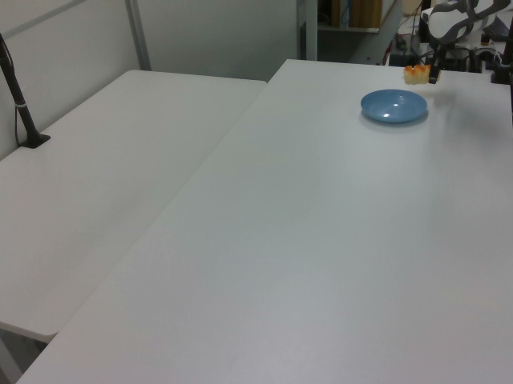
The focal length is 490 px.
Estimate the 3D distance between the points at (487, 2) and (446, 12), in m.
0.121
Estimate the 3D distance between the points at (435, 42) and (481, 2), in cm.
30.2
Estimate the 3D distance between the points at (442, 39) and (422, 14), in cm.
21.9
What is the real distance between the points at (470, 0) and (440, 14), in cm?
9.4
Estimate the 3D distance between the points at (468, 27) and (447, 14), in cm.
7.5
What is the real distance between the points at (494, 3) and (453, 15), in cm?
11.8
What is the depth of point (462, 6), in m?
1.183
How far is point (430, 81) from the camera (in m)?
1.543
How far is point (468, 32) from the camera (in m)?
1.278
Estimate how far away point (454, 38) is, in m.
1.268
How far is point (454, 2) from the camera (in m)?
1.259
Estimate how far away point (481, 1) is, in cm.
113.5
